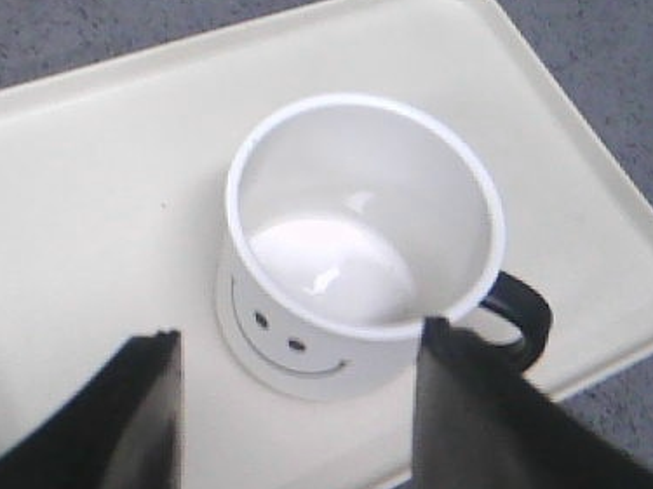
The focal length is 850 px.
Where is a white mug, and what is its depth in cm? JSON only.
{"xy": [366, 225], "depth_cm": 35.4}
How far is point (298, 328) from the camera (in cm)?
26.6
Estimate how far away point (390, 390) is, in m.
0.341
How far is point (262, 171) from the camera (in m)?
0.311
